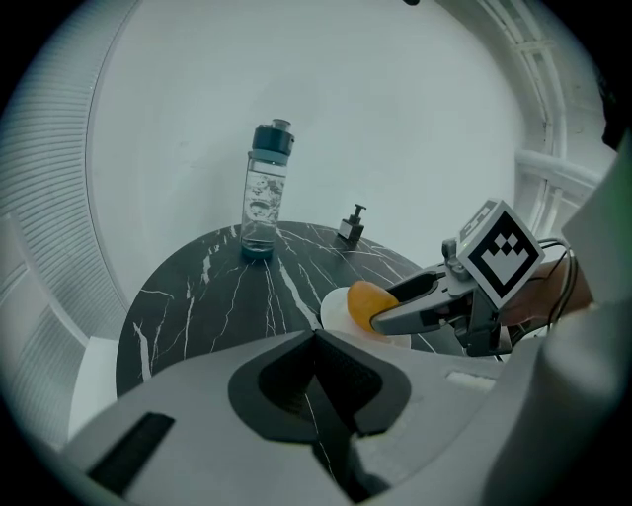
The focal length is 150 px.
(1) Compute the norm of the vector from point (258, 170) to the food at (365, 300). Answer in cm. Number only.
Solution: 25.9
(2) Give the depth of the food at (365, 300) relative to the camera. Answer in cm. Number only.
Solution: 18.0
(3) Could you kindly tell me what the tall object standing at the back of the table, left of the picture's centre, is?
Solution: A clear bottle with a dark teal lid
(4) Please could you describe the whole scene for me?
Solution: A dark round table with white marble-like veins stands in front of a plain pale wall, holding a clear bottle, a small pump dispenser and a white plate. On the right, a gripper with a black-and-white patterned marker is at a rounded orange item on the plate. Another gripper's dark jaws are visible at the bottom of the view.
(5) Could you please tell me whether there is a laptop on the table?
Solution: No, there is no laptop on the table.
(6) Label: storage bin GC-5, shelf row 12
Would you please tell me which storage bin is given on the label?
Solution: The storage bin given on the label is GC-5.
